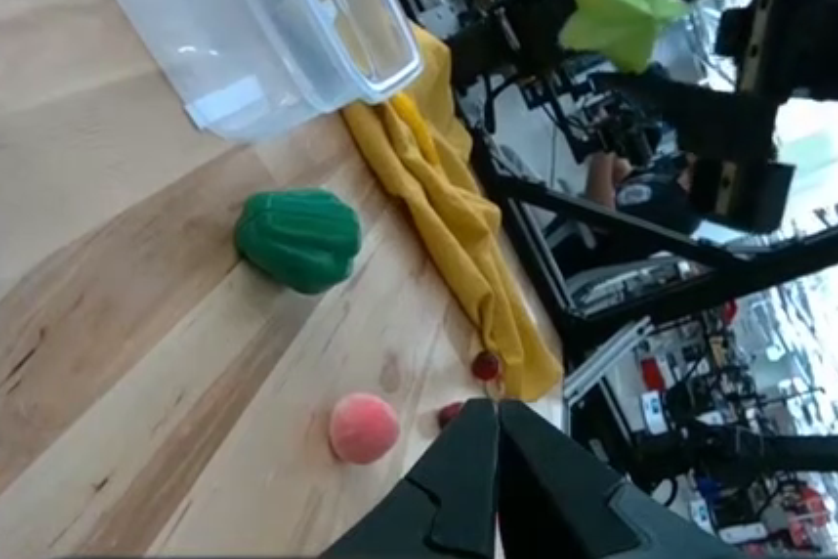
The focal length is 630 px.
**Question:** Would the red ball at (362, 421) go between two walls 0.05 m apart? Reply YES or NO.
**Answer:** YES

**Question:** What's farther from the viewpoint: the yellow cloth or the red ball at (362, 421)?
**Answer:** yellow cloth

